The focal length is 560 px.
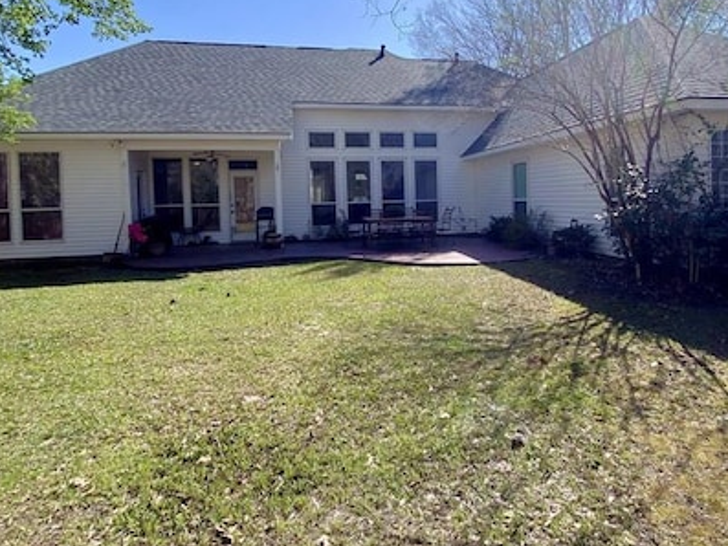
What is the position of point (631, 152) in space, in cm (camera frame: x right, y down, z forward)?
(448, -201, 893)

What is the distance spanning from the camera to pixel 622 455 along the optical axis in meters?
3.61

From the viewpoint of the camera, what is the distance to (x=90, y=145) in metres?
13.5

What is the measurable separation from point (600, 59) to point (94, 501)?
8.70m

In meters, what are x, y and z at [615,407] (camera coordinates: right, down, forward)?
(1.93, 1.02, 4.33)

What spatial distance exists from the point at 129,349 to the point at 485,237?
12608mm

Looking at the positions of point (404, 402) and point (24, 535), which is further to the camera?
point (404, 402)

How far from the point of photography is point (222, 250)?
49.1 ft

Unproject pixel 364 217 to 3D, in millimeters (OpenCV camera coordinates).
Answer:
(22, -1783, 17213)

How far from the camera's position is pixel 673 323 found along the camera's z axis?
21.9 ft

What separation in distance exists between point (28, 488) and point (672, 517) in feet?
11.6

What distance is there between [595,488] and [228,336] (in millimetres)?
4403

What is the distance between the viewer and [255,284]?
32.8 feet

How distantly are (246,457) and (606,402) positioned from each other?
2734 millimetres

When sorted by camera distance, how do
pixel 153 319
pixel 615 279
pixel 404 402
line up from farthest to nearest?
1. pixel 615 279
2. pixel 153 319
3. pixel 404 402

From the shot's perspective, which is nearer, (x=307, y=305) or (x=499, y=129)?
(x=307, y=305)

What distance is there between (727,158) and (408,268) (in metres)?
6.09

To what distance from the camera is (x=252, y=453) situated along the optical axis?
3.78m

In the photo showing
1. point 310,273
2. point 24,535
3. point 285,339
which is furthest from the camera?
point 310,273

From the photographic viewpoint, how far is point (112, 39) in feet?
34.2

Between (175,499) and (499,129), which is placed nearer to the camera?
(175,499)

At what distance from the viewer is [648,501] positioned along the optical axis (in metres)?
3.11

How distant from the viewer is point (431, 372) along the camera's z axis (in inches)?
203
